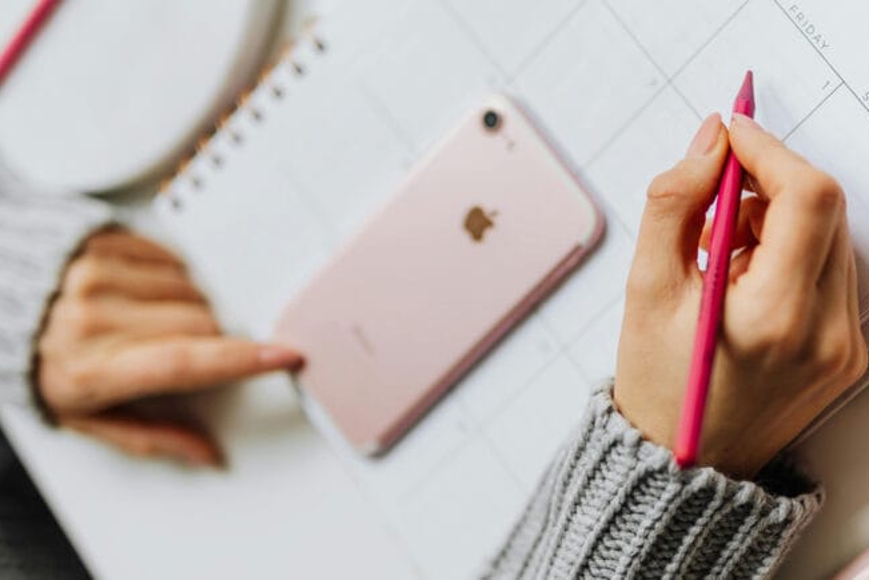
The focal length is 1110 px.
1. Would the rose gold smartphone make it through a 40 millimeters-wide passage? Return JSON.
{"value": false}
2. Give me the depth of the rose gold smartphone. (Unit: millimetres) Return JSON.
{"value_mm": 436}
